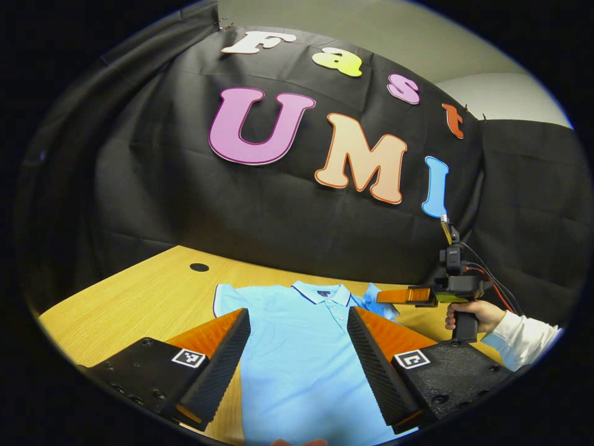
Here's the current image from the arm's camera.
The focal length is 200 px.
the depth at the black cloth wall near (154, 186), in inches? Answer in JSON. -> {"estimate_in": 20.8}
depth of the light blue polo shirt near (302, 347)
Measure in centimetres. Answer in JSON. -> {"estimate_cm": 27.3}
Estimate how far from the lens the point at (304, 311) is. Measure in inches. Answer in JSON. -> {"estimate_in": 15.8}
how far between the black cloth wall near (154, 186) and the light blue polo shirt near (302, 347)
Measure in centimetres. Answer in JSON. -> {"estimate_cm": 66.8}
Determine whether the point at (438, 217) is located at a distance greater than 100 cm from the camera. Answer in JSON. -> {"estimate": false}
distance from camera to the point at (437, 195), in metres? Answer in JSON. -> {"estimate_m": 0.652}
